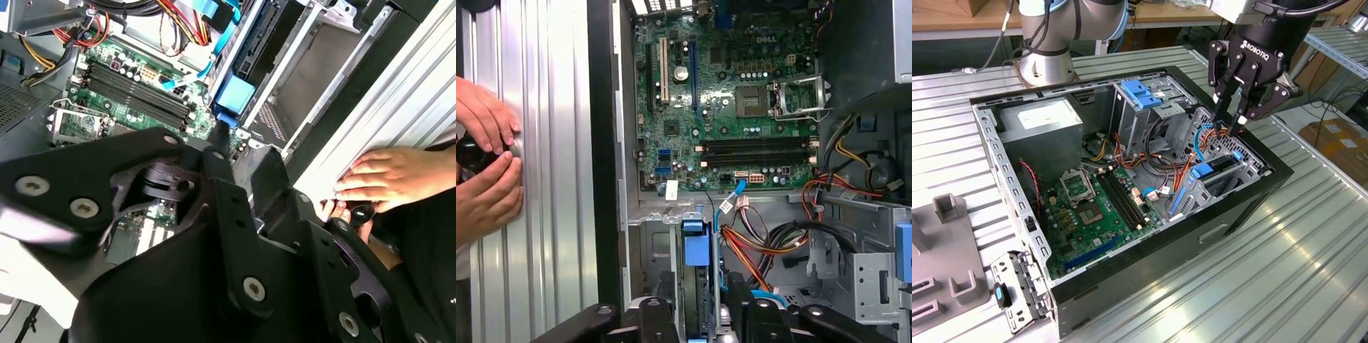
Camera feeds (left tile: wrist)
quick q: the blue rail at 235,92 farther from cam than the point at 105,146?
Yes.
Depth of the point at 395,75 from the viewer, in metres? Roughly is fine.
0.39
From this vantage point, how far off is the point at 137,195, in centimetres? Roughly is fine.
10
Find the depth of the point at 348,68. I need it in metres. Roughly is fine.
0.21
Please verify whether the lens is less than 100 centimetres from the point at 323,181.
Yes.
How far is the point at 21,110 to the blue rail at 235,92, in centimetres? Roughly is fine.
24
